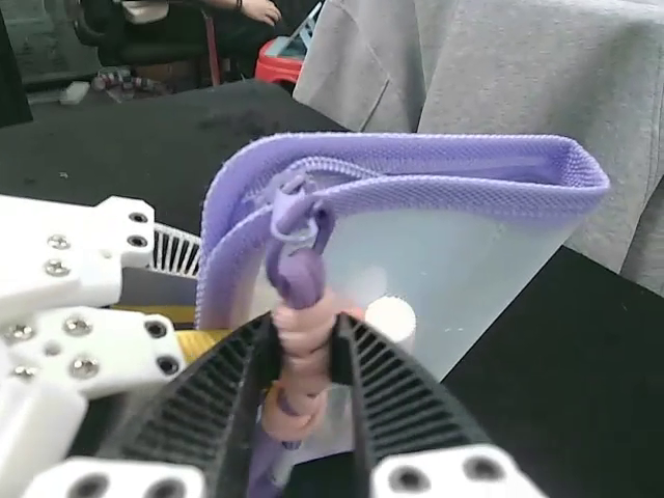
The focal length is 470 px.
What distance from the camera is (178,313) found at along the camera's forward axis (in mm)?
154

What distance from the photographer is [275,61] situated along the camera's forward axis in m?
1.423

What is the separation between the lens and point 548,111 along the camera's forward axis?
0.489 m

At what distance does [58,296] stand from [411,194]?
9.9cm

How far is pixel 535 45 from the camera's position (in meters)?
0.479

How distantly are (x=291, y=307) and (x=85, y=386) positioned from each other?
0.166 feet

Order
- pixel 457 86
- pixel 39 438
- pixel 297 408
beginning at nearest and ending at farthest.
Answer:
pixel 39 438
pixel 297 408
pixel 457 86

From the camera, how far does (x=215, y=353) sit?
0.108 metres

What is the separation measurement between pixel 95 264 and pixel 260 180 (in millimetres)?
49

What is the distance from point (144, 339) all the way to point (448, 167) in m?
0.105

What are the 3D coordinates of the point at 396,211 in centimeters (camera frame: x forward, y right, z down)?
(15.1, 2.3, -1.0)

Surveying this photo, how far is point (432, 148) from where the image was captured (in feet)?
0.492

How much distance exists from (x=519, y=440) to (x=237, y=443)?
0.831 feet

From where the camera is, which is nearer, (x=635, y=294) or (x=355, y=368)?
(x=355, y=368)

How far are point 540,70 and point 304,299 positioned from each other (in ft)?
1.525

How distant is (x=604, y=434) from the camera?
295 mm

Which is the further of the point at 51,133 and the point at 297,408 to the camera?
the point at 51,133

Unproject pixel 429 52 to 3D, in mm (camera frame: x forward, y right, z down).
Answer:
(573, 124, -232)

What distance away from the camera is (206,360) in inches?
4.11

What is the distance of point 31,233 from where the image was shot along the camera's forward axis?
4.58 inches

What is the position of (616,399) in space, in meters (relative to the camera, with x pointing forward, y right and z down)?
(0.314, 0.193, 0.104)

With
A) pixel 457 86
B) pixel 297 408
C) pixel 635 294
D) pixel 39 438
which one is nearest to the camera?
pixel 39 438

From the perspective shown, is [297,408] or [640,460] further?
[640,460]
